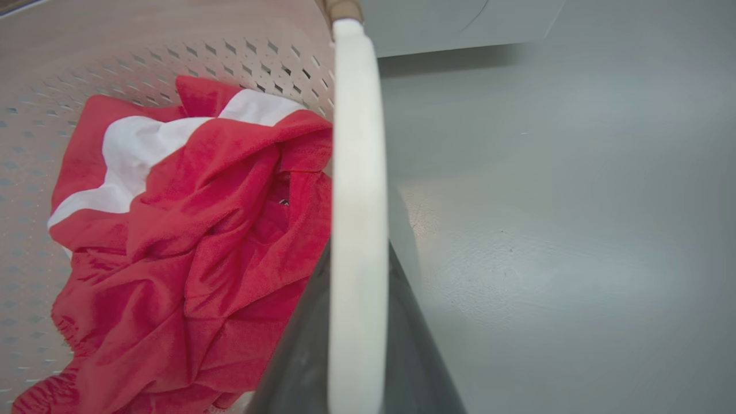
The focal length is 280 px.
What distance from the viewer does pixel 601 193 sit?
182 millimetres

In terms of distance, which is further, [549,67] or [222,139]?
[549,67]

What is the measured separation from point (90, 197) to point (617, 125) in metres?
0.355

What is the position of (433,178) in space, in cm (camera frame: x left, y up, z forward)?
(-4.8, 3.8, 20.9)

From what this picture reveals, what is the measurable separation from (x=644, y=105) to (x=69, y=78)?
395 mm

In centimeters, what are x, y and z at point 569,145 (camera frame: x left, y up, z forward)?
(-13.7, 5.8, 19.1)

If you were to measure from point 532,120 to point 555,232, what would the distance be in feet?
0.264

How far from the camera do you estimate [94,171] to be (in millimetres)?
189

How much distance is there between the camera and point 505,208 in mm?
195

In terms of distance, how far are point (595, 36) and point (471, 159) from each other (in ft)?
0.417

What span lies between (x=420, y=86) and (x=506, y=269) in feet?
0.498

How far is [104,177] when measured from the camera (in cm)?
18.8

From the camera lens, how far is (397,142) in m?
0.218

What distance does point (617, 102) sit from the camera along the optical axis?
7.38 inches

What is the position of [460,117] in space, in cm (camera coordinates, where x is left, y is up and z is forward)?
(-6.9, 8.4, 21.2)

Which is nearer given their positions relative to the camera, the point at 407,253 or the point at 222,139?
the point at 222,139

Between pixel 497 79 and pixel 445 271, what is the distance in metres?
0.149

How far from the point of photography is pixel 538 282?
0.603ft

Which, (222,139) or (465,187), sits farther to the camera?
(465,187)

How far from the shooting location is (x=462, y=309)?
191 millimetres

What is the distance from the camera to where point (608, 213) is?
179 mm
